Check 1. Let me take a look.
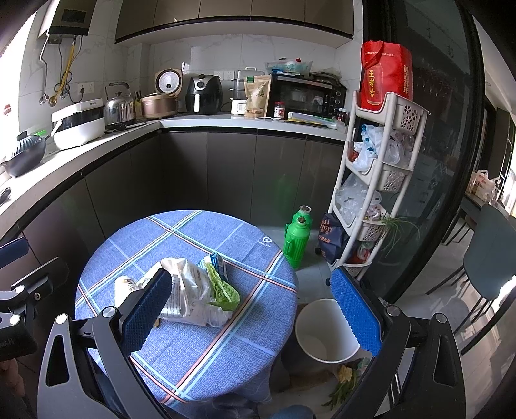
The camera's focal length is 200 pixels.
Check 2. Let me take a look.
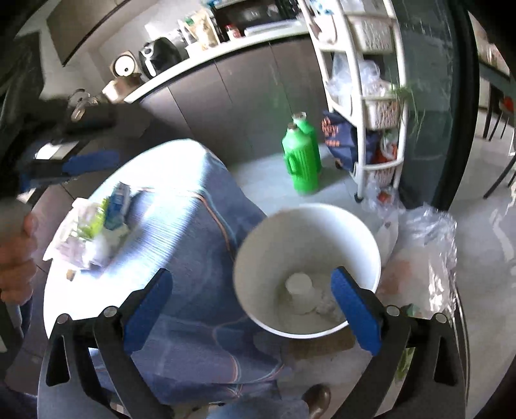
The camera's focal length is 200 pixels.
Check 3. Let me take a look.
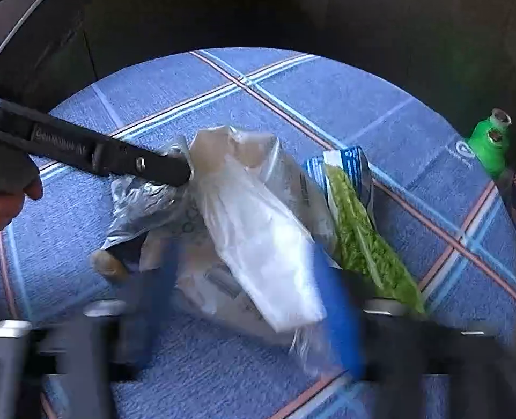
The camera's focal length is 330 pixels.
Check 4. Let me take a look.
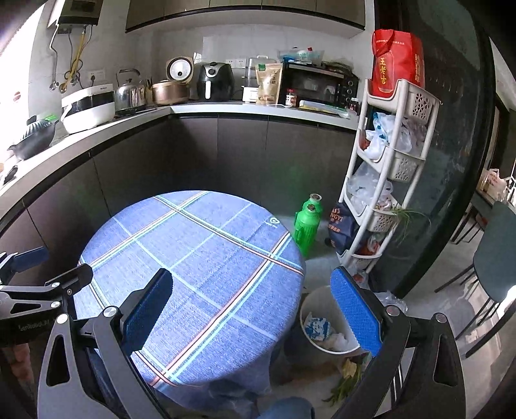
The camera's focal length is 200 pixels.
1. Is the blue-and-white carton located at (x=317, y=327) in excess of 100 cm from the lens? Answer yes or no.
No.
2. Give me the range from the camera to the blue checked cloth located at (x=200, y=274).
Roughly 38.2 cm.
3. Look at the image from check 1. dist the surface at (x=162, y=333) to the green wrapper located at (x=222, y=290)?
Roughly 15.3 cm.
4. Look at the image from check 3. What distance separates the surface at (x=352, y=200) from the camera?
Roughly 21.8 cm.
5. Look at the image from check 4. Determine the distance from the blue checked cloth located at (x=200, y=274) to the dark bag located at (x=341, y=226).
Roughly 85.2 cm.
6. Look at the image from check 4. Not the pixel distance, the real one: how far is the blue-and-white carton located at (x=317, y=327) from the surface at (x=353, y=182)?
Roughly 79.8 cm.
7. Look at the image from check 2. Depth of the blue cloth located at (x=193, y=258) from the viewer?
Roughly 21.9 cm.
